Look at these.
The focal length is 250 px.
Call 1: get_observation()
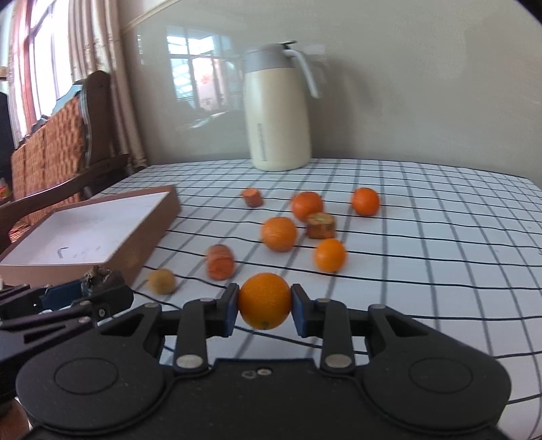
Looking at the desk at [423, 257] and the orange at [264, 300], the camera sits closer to the orange.
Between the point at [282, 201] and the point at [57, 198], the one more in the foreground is the point at [282, 201].
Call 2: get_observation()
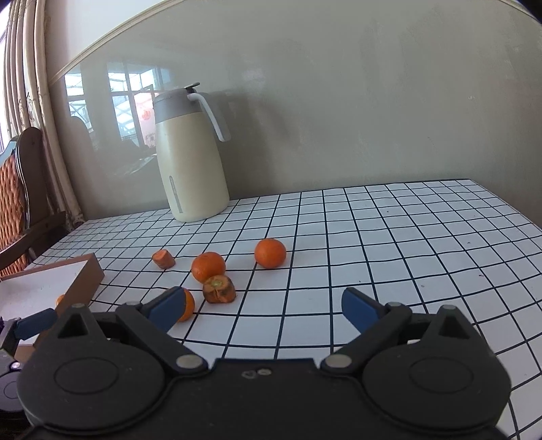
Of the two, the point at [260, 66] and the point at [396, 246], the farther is the point at [260, 66].
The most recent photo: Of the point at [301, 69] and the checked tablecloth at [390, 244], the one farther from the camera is the point at [301, 69].
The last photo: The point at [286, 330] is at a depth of 22.0 cm.
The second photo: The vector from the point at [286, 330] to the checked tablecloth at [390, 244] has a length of 18.6 cm.
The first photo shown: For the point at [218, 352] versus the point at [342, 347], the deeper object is the point at [218, 352].
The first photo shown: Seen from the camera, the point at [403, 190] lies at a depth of 36.7 cm.
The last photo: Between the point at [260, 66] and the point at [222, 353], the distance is 53.9 cm.
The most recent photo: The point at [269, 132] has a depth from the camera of 53.5 cm.
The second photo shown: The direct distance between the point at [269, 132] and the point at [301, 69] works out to 16.1 cm.
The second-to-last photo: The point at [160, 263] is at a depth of 28.2 cm.
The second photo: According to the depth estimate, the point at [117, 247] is 46.3 cm from the camera.
